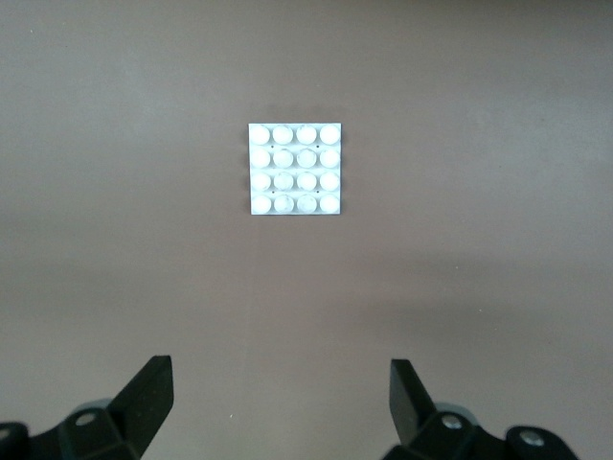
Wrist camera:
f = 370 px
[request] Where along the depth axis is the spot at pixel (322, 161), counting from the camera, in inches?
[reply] Maybe 20in.
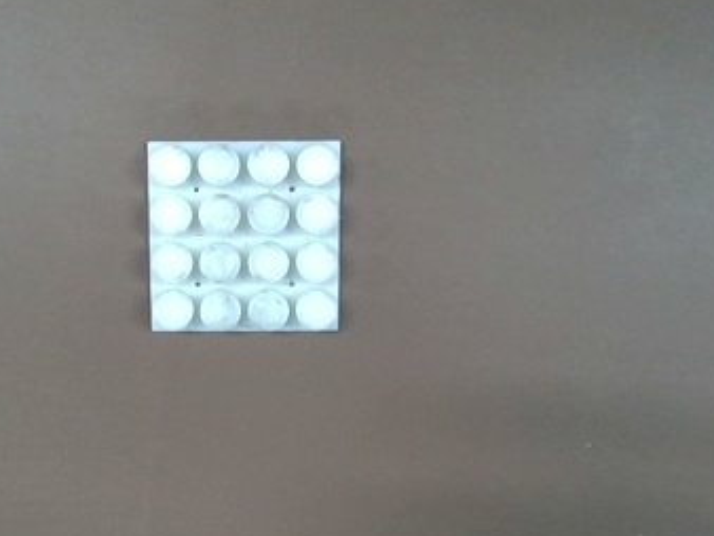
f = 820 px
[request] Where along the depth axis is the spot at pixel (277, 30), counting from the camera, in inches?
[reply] Maybe 21in.
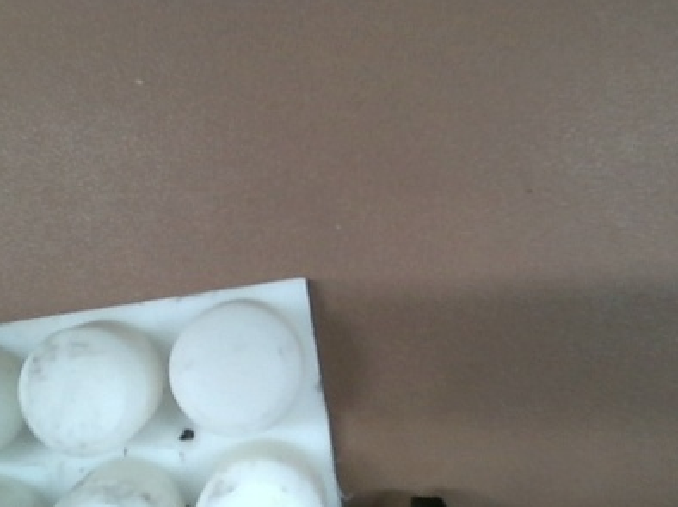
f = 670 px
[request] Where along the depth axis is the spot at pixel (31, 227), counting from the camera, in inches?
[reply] Maybe 6in.
